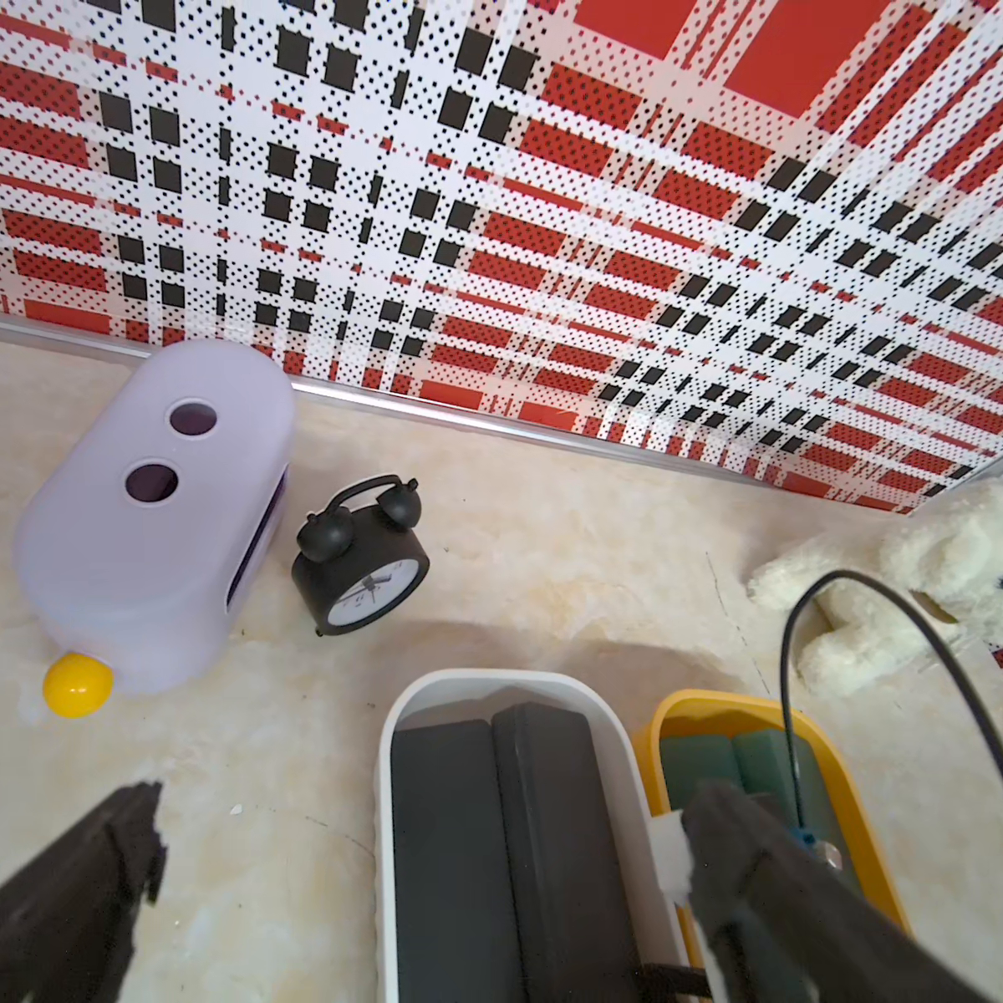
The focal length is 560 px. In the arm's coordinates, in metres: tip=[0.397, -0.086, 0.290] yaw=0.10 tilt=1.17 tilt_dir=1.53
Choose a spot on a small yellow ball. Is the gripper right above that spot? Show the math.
Small yellow ball: pixel (79, 680)
Where the gripper would land: (260, 925)
Gap right in the image: about -0.109 m
Gap up in the image: about 0.088 m
Image right, in the arm's axes = (cos(yaw), sin(yaw)) = (cos(0.10), sin(0.10)) = (0.995, 0.100)
Image up, in the arm's axes = (-sin(yaw), cos(yaw)) = (-0.100, 0.995)
Move = gap right * image right + gap up * image up = -0.109 * (0.995, 0.100) + 0.088 * (-0.100, 0.995) = (-0.117, 0.077) m
New position = tip + move = (0.397, -0.086) + (-0.117, 0.077) = (0.280, -0.009) m
Distance to move = sqrt((-0.117)^2 + 0.077^2) = 0.140 m
Lined up (within 0.02 m)? 0.140 >= 0.02, so no
